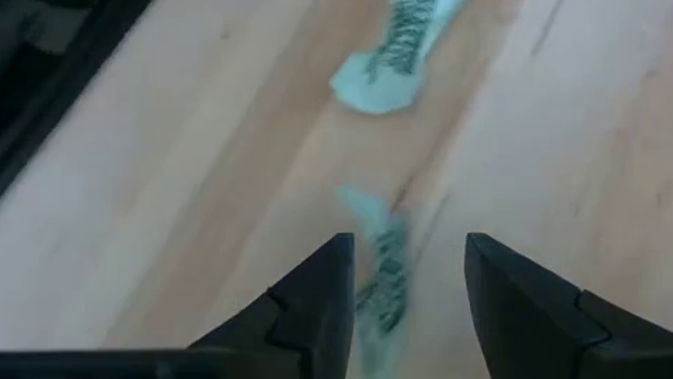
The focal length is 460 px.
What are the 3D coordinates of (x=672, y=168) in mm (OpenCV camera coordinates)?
(90, -6, 116)

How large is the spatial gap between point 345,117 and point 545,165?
62mm

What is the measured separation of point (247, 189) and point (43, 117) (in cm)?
9.3

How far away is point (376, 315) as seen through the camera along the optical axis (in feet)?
0.386

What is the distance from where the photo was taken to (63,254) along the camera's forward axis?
0.158 meters

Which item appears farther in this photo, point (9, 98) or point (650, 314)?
point (9, 98)

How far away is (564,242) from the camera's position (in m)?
0.117

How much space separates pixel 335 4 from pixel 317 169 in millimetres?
65

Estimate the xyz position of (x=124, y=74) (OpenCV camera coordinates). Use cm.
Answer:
(-8.0, -4.4, 18.2)

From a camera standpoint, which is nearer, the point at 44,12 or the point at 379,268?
the point at 379,268

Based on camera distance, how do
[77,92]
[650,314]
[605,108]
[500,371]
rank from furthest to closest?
[77,92], [605,108], [650,314], [500,371]

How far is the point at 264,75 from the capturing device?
164mm

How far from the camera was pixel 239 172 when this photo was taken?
0.496ft

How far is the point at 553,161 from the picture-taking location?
4.93 inches

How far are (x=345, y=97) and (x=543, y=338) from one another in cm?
9.9

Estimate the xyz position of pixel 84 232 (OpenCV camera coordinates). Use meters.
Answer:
(-0.082, 0.014, 0.159)

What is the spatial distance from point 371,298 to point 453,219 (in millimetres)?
32

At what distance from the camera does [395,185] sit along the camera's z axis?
0.135m

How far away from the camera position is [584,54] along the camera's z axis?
135 mm

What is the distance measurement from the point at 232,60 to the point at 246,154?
40 mm

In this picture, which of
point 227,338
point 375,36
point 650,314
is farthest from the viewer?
point 375,36

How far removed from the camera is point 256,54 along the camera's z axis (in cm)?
16.8

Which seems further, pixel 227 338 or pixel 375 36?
pixel 375 36
